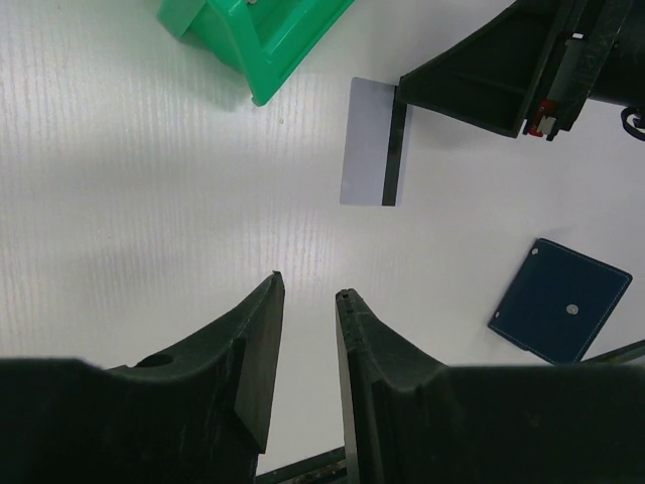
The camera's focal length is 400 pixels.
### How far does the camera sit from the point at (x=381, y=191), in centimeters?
I'd say 29.1 centimeters.

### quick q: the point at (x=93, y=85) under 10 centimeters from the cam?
no

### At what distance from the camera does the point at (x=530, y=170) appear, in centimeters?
Roughly 36.6 centimeters.

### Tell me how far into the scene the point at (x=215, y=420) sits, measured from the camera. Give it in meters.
That's 0.072 meters.

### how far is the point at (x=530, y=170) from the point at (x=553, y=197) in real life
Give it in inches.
Close to 2.0 inches.

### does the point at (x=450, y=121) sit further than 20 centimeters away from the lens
yes

